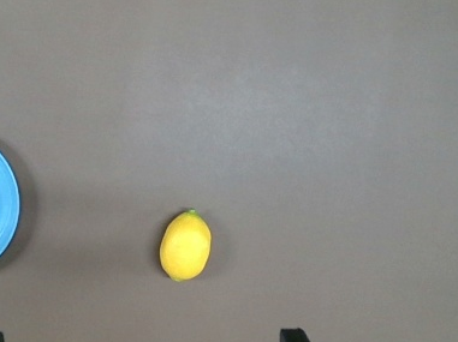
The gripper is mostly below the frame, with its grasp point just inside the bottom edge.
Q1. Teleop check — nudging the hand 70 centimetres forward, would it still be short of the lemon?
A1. no

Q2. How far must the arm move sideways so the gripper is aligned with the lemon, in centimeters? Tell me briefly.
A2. Estimate: 2.9 centimetres right.

